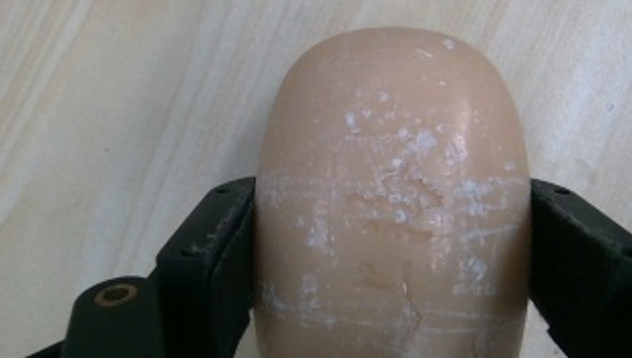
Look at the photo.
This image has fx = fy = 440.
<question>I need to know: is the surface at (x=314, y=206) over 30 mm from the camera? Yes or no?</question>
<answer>Yes</answer>
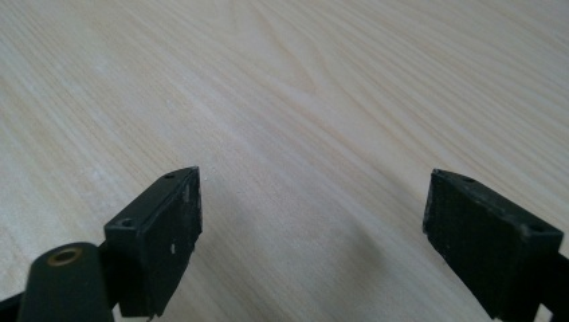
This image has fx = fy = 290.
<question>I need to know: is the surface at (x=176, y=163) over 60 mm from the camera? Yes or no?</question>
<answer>Yes</answer>
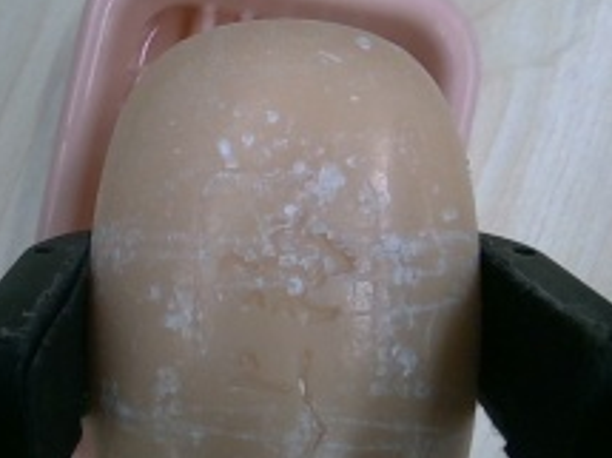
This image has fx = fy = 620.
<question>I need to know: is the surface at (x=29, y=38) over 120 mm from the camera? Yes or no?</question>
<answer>Yes</answer>
